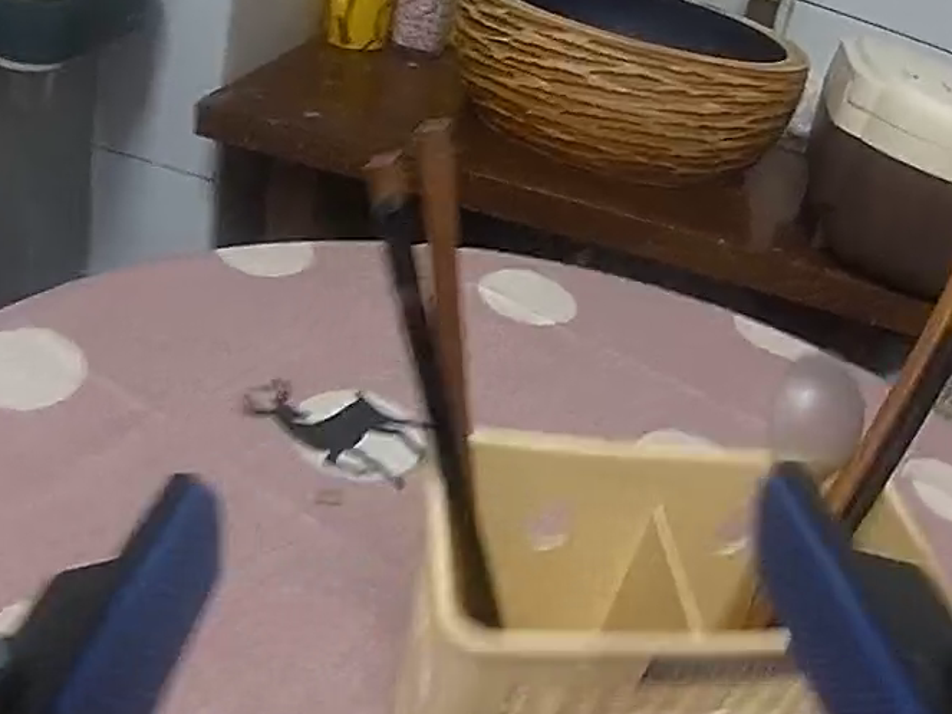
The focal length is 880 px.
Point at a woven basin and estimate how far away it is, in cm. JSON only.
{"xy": [631, 73], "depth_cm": 76.8}
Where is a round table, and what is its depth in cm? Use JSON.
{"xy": [28, 504], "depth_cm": 35.2}
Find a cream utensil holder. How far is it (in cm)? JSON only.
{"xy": [602, 706], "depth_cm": 19.1}
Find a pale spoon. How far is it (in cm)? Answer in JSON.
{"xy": [817, 411], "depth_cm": 24.9}
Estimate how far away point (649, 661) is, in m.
0.182
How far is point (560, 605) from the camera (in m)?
0.256
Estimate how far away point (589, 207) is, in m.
0.789
